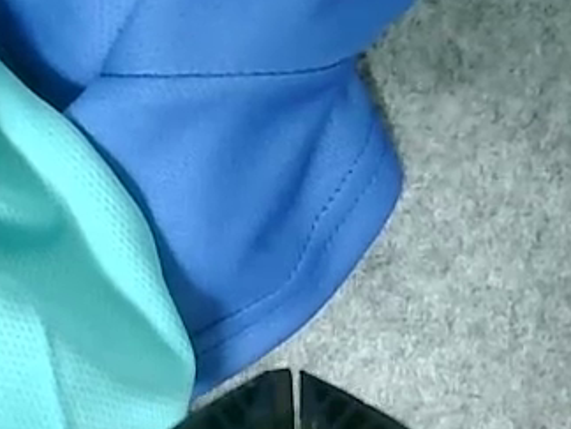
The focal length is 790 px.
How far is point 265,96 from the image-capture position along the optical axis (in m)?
0.159

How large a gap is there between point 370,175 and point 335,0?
4.9 centimetres

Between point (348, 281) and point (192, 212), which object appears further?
point (348, 281)

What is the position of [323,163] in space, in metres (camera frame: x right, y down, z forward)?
(0.009, -0.012, 0.187)

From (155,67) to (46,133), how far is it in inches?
1.08

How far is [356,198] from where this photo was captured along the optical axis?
0.629 ft

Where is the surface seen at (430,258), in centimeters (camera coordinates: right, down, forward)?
(3.8, 1.1, 20.3)

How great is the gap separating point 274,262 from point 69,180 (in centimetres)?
4.9

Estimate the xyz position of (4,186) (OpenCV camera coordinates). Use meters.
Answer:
(-0.055, -0.005, 0.163)

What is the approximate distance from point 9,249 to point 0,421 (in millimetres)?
33

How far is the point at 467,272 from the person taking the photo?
203 millimetres

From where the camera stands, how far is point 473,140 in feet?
0.641

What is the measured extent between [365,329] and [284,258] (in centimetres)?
3.6

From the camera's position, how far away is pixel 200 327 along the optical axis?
0.199m

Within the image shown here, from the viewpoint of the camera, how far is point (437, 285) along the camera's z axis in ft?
0.671

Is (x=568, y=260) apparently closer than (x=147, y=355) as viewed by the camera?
No

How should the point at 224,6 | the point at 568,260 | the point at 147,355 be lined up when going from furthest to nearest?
the point at 568,260 → the point at 147,355 → the point at 224,6

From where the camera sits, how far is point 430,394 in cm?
21.2

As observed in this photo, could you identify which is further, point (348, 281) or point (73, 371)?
point (348, 281)

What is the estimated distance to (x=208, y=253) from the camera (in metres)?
0.177

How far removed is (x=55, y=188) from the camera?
167 millimetres

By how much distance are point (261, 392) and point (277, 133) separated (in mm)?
62

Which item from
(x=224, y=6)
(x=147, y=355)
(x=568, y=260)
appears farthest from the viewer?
(x=568, y=260)
